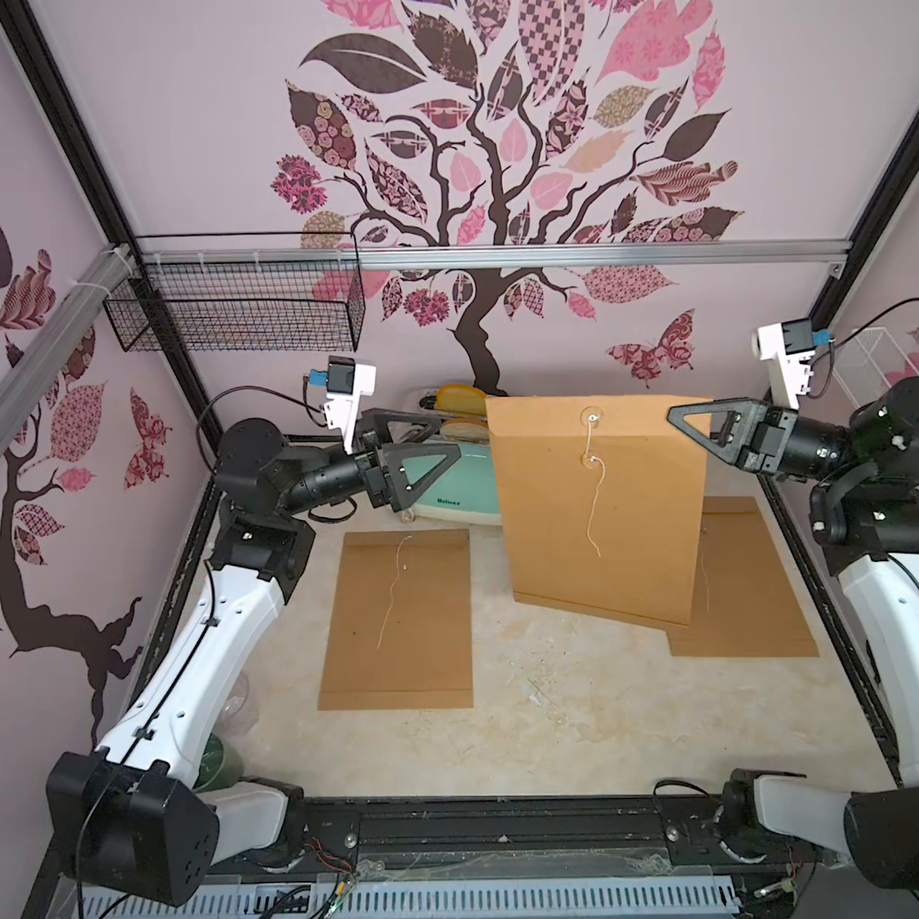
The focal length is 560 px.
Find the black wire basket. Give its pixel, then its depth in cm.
(302, 289), 95.1 cm
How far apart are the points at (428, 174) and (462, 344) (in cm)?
32.2
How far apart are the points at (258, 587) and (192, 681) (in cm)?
9.4
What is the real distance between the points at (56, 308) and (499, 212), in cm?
66.3
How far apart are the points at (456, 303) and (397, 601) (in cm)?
55.3
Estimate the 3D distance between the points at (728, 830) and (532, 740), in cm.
27.2
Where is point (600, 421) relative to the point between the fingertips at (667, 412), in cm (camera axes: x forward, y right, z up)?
2.3, -6.3, -0.7
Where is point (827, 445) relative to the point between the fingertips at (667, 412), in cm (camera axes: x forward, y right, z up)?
-4.8, 13.1, -3.7
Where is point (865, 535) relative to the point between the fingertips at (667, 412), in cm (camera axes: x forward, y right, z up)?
-8.6, 14.0, -11.8
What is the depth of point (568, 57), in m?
0.749
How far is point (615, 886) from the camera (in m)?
0.720
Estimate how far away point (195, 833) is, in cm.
43.1
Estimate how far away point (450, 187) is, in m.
0.873
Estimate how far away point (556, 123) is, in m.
0.807
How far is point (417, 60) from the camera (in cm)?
74.7
